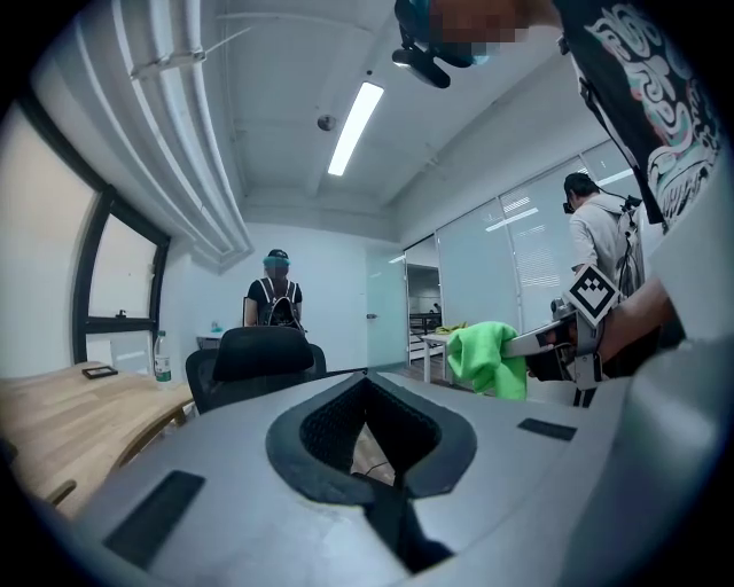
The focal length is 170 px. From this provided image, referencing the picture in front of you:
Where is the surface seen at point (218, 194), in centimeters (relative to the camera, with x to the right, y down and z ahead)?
(-119.6, -79.5, 106.8)

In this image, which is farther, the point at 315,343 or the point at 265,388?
the point at 315,343

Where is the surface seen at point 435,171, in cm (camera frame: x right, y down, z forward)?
(120.5, -202.4, 247.8)

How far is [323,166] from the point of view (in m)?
2.21

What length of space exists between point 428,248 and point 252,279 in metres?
3.00

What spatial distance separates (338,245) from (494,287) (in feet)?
7.73

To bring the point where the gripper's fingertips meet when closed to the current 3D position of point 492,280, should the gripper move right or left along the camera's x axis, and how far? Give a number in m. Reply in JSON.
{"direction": "right", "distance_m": 1.491}

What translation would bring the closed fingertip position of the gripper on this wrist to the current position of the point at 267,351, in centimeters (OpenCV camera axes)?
(-33.4, 15.3, 41.8)

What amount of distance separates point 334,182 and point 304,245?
4.182ft

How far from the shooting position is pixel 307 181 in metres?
2.56

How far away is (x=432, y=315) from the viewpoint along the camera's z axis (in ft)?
10.94

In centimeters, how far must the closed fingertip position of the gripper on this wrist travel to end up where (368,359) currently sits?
290.8

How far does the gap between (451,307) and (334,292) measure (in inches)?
69.78

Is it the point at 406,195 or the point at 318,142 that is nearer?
the point at 318,142

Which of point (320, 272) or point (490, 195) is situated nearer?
point (490, 195)

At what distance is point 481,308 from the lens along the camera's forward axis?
6.162ft

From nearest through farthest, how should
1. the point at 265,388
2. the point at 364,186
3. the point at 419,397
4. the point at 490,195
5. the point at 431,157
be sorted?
1. the point at 419,397
2. the point at 265,388
3. the point at 490,195
4. the point at 431,157
5. the point at 364,186

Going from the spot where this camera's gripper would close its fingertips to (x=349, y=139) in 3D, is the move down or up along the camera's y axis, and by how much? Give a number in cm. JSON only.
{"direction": "up", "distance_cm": 163.1}

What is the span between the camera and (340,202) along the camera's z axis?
2.99m

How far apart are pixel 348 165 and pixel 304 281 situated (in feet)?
6.47

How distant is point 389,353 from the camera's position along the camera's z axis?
2935mm

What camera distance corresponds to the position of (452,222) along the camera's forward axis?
228.2 cm

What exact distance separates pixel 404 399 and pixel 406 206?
11.974 feet

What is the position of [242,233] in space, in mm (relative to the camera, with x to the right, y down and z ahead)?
(-1448, -686, 1772)

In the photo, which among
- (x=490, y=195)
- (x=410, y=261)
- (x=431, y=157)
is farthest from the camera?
(x=410, y=261)

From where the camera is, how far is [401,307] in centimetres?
314.4

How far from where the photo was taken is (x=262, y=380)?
1.652ft
